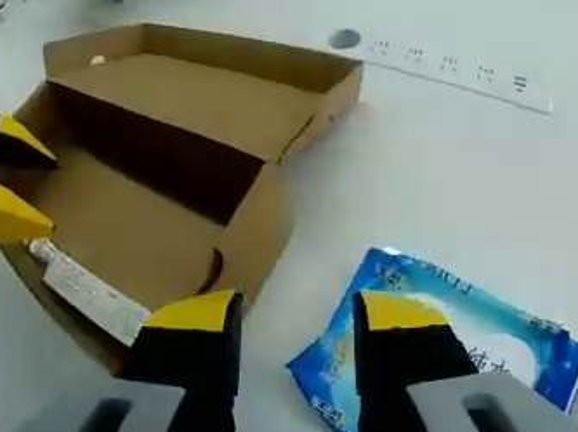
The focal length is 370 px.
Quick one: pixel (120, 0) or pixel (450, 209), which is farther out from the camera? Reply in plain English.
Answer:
Pixel (120, 0) lies farther out.
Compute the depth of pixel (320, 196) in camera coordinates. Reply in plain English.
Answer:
It's roughly 30 cm from the lens.
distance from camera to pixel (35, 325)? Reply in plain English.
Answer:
About 28 cm from the camera.
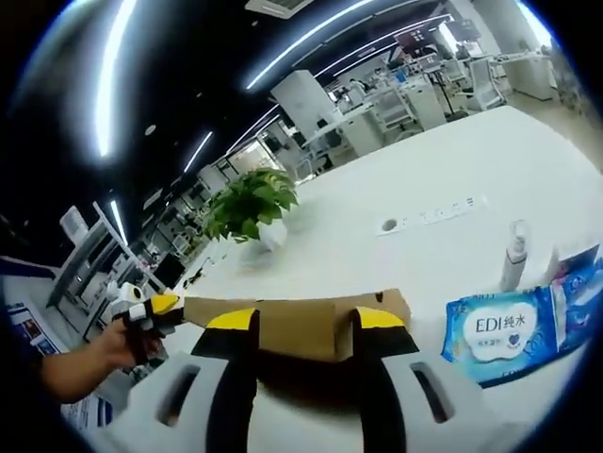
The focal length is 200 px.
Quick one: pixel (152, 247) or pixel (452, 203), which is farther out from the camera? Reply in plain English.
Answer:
Pixel (152, 247) lies farther out.
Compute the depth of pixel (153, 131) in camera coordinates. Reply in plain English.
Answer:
It's roughly 247 cm from the lens.
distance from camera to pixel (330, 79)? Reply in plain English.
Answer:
About 522 cm from the camera.
